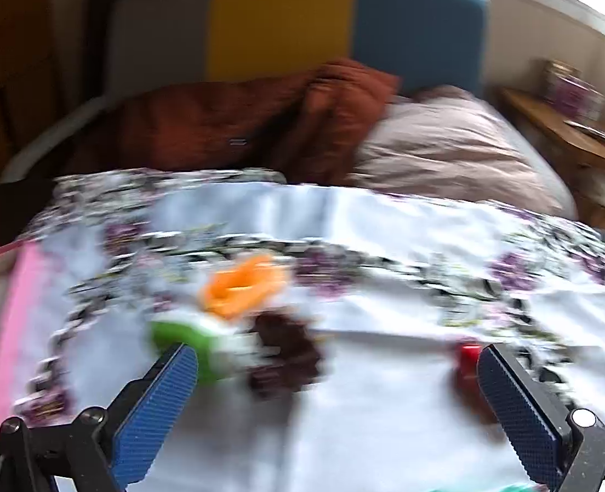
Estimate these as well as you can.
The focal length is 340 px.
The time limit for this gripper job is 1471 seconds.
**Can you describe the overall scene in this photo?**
A gripper with blue pads reaches over a surface covered by a white cloth with a floral pattern, where several small blurry objects lie. Behind it is a seat or bed with a rust-brown jacket or blanket and a pale cushion, in front of grey, yellow and blue panels. A piece of wooden furniture stands at the right.

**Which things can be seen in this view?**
There is a floral cloth, an orange object, a green and white object, a dark brown object, a red object, a pink edge, a rust-brown jacket or blanket, a pale cushion, wooden furniture and two gripper jaws.

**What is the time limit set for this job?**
1471 seconds

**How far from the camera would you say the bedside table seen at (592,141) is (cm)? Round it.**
67 centimeters.

